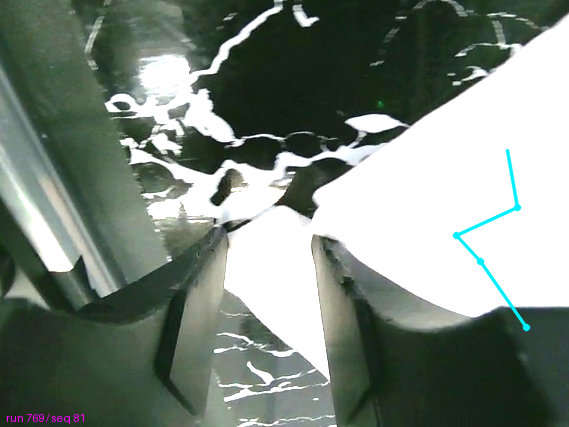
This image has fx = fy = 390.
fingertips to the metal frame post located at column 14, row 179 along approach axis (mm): 9
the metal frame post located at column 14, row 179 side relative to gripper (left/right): left
